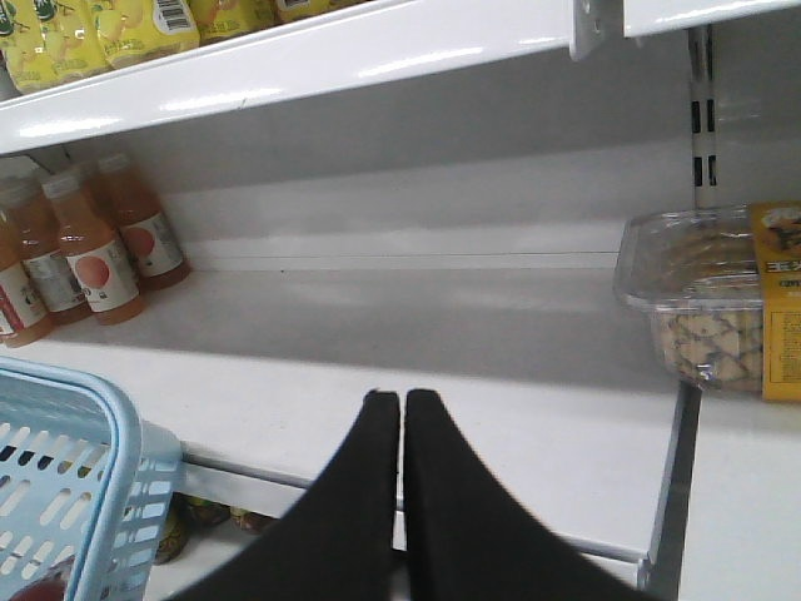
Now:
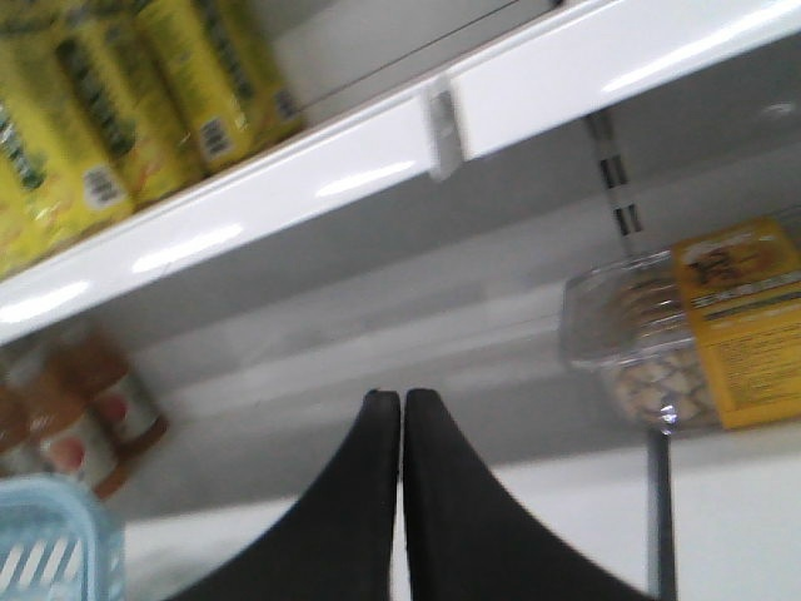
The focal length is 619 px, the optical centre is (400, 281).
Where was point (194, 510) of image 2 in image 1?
[207, 357]
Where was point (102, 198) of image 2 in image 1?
[170, 23]
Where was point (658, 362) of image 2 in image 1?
[717, 317]
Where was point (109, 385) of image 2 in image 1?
[140, 219]
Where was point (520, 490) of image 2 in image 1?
[533, 409]
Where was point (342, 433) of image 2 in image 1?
[362, 318]
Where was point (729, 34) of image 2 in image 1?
out of view
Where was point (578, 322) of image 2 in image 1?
[638, 260]
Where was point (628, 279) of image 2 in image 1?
[701, 228]
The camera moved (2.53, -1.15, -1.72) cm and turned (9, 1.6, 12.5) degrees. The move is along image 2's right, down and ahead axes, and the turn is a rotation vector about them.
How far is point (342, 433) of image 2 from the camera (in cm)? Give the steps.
In image 1: (362, 318)
Lens distortion: small
Corrected for the turn = (362, 318) rotated by (-9, -1.6, -12.5) degrees = (364, 426)
Parallax in x = 364 - 342 = 22 px
Pixels from centre = 364 - 400 = -36 px
Depth = (focal length * move right - pixels from centre * move ahead) / parallax = (619 * 2.53 - (-36) * (-1.72)) / 22 = (1566.07 - 61.92) / 22 = 1504.15 / 22 = 68.4 cm
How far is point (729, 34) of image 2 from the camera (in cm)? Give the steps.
In image 1: out of view, so can't triangulate
Estimated depth ≈ 17.7 cm
